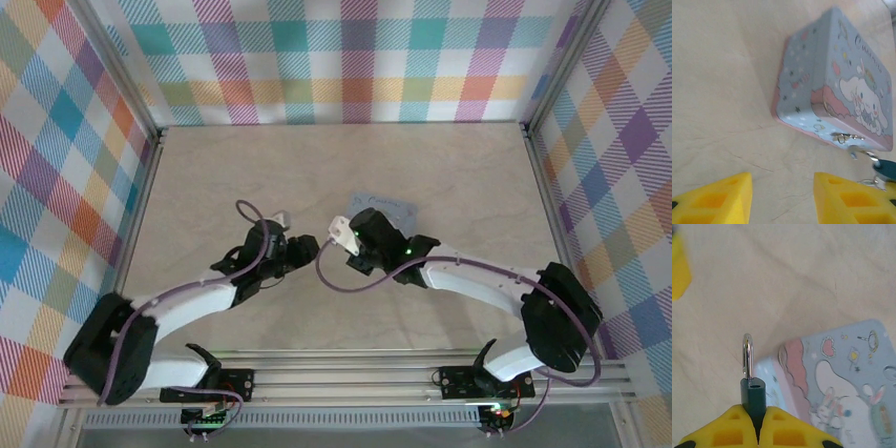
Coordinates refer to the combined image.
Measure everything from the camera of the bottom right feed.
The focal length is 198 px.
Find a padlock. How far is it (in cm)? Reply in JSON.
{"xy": [751, 397], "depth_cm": 8.5}
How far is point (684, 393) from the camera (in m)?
0.197
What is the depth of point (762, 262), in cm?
26.7
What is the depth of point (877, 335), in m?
0.195
